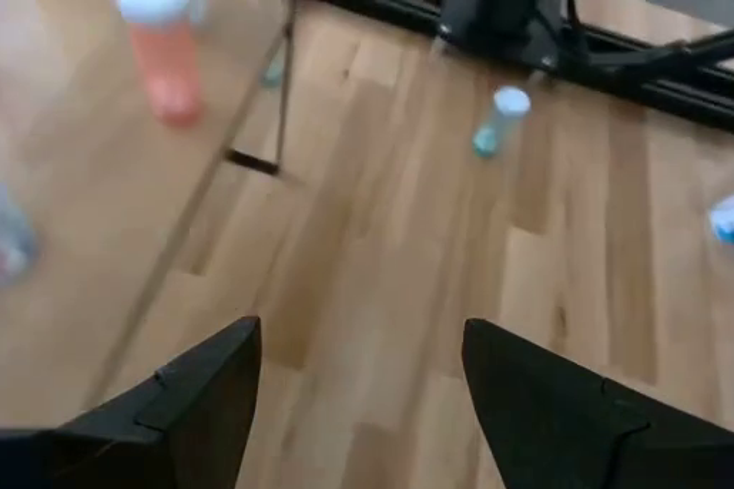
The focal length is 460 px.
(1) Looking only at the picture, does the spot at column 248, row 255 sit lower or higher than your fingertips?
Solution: Higher.
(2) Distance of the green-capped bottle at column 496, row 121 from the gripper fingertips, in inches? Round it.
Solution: 14 in.
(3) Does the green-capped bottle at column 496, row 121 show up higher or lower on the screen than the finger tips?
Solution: Higher.
